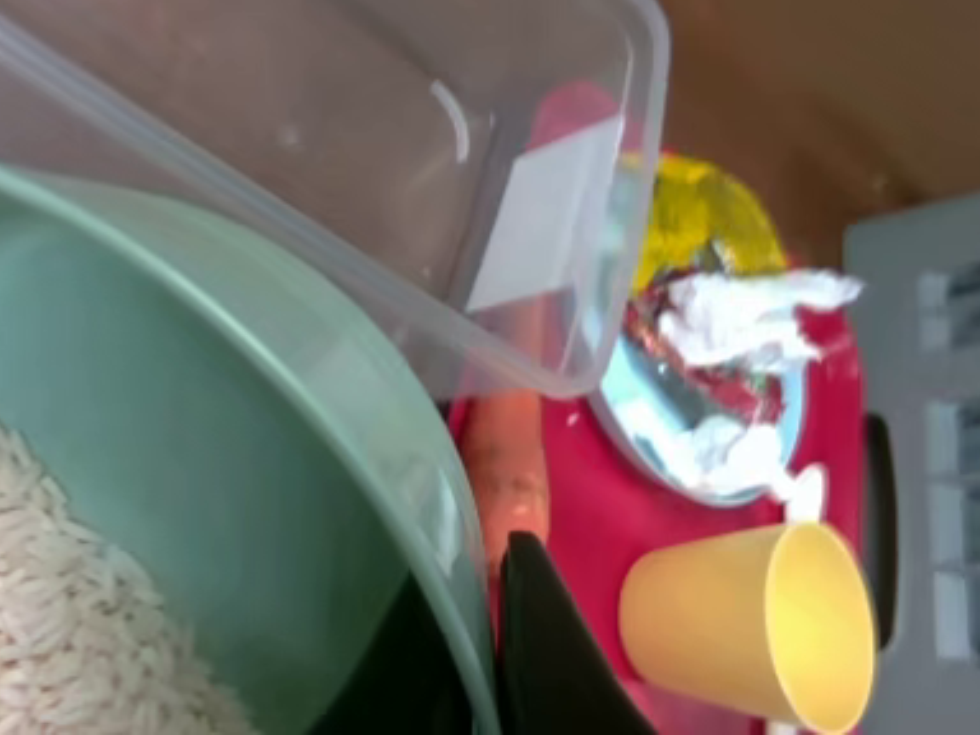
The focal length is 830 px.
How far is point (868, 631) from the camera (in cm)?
33.6
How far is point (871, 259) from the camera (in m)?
0.592
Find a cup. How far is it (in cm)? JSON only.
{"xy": [749, 618], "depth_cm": 30.3}
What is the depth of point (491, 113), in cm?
39.7
